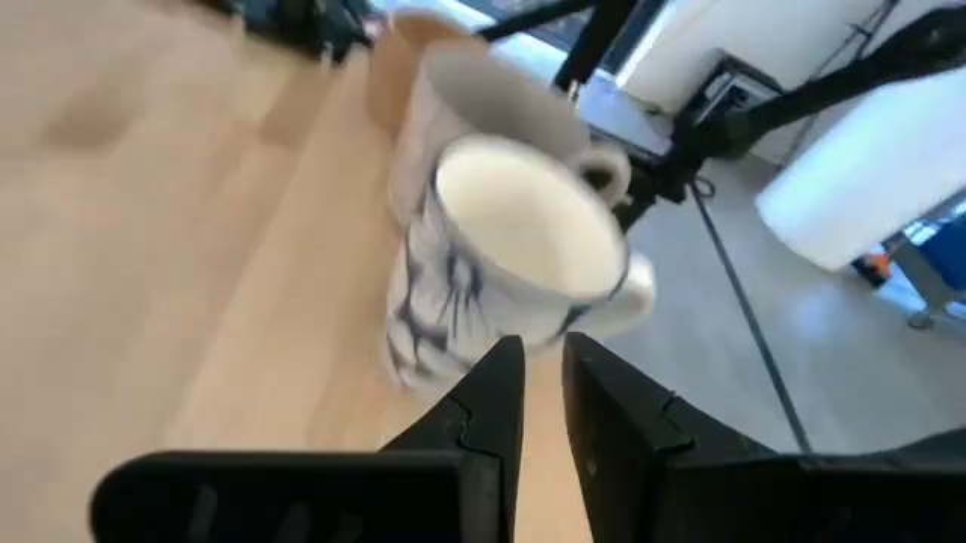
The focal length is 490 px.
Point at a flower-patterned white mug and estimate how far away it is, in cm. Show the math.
Pixel: (565, 272)
Edge pixels: (392, 282), (608, 211)
Size in the image = sqrt((608 - 392)^2 + (282 - 211)^2) = 227 px
True size: about 10.1 cm
Distance = focal length * true size / size in the image = 490 * 10.1 / 227 = 21.8 cm
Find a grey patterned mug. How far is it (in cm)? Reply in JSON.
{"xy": [480, 97], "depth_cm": 30.8}
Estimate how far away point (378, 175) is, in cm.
35.0
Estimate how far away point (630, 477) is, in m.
0.063
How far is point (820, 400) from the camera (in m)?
1.895
